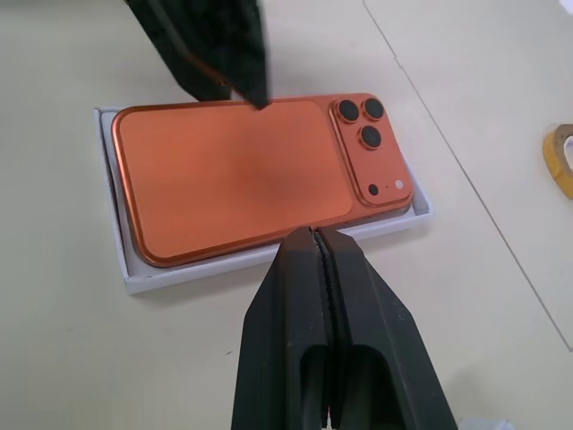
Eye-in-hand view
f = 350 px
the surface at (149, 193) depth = 15.7 cm
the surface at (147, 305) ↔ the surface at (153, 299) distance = 0.4 cm
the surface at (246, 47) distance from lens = 13.3 cm
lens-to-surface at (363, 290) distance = 6.8 cm
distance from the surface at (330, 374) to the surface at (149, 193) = 12.3 cm
